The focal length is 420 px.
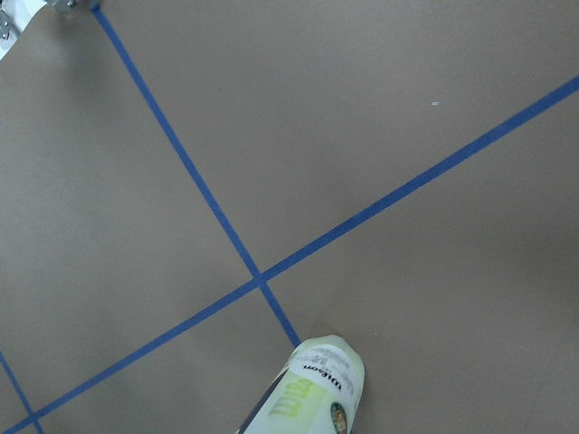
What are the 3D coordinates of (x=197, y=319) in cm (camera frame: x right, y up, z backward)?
(-10.3, -11.7, -46.9)

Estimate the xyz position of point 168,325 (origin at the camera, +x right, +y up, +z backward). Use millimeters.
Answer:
(-140, -128, -482)

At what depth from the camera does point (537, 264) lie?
0.358m

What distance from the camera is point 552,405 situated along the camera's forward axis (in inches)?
14.39

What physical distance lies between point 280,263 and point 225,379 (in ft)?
0.494

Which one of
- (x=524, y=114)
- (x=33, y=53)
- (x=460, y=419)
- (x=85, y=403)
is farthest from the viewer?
(x=85, y=403)

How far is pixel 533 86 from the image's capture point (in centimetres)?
34.5

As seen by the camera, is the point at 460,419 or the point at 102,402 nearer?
the point at 460,419

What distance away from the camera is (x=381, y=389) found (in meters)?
0.412

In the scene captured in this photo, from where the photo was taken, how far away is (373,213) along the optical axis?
0.397m

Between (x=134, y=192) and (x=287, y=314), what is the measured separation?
22.2 centimetres

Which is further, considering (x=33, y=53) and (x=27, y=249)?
(x=27, y=249)

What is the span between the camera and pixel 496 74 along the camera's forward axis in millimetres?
353

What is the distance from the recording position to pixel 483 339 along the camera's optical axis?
14.87 inches

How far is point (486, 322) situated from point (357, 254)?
12.9 cm

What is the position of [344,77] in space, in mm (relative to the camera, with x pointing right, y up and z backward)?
(51, 130, -392)

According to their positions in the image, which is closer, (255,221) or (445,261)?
(445,261)

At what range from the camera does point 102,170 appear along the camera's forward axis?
0.488 meters

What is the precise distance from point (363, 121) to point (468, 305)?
194 mm

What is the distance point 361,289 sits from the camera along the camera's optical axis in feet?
1.338

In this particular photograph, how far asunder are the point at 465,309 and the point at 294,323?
0.545 ft

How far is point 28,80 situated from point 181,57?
0.215 metres

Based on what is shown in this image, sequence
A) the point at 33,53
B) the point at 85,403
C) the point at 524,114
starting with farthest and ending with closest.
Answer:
the point at 85,403 > the point at 33,53 > the point at 524,114
